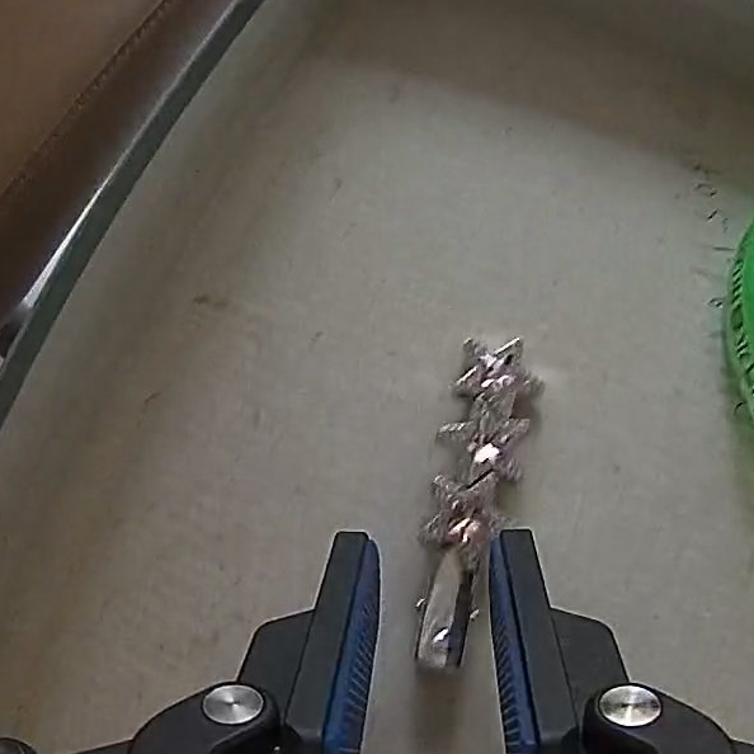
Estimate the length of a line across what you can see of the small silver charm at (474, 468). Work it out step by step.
Physical span ≈ 6.3 cm
Edge pixels: (428, 668), (504, 344)
Apparent span = √((504 − 428)² + (668 − 344)²) = 333 px
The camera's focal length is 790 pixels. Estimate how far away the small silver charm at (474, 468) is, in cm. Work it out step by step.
Depth = focal length × physical span ÷ apparent span = 790 × 6.3 ÷ 333 = 14.9 cm
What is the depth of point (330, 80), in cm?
17.1
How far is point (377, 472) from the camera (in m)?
0.147
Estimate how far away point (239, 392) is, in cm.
15.1
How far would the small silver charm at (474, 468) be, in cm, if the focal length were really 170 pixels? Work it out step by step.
Depth = focal length × physical span ÷ apparent span = 170 × 6.3 ÷ 333 = 3.2 cm
